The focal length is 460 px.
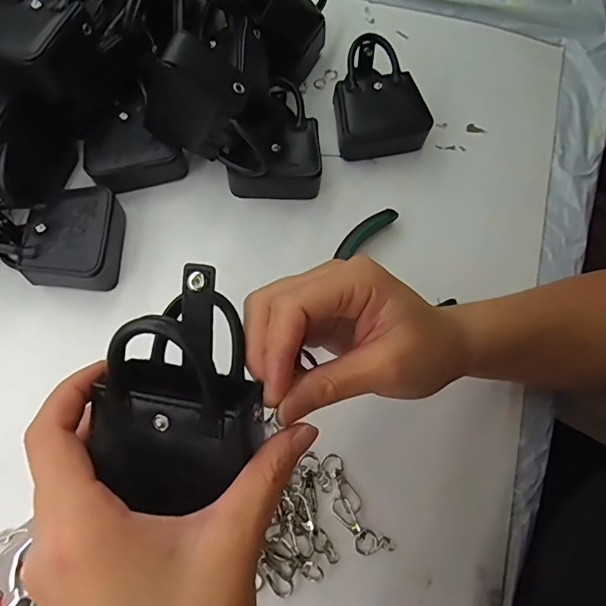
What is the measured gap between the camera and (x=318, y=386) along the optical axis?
0.662 feet

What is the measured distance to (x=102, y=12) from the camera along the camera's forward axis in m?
0.353

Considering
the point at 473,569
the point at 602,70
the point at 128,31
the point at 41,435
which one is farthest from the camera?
the point at 602,70

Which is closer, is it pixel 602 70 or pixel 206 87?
pixel 206 87

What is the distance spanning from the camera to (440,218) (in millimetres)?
378

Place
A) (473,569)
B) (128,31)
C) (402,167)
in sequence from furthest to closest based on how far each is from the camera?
(402,167)
(128,31)
(473,569)

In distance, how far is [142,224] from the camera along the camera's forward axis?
0.385 meters

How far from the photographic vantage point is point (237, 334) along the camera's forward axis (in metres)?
0.214

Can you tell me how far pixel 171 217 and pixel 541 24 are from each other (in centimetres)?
42.3

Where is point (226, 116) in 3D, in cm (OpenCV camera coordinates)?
(-5.5, -13.3, 32.6)

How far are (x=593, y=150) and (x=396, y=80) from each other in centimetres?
19.3

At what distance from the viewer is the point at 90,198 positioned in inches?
13.65

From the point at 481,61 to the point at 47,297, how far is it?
0.477 meters

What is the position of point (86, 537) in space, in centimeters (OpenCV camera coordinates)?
(-7.0, 7.5, 14.9)

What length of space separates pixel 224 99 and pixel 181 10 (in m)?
0.101

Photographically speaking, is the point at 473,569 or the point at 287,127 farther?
the point at 287,127

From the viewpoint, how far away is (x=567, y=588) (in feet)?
1.271

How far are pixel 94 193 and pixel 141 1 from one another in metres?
0.154

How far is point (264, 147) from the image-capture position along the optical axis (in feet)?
1.169

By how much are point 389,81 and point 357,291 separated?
27.1 centimetres

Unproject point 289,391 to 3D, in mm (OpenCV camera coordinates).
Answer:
(-6, 37, 197)

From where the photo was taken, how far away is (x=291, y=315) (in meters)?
0.198

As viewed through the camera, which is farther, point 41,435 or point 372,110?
point 372,110
